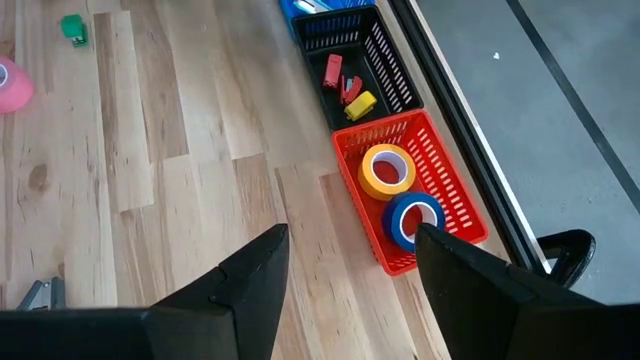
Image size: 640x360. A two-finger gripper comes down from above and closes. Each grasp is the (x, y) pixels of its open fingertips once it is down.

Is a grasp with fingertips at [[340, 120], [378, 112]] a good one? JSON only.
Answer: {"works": true}

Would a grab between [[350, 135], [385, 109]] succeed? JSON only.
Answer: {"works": false, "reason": "slips"}

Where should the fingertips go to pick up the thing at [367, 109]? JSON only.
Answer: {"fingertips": [[349, 100], [368, 123]]}

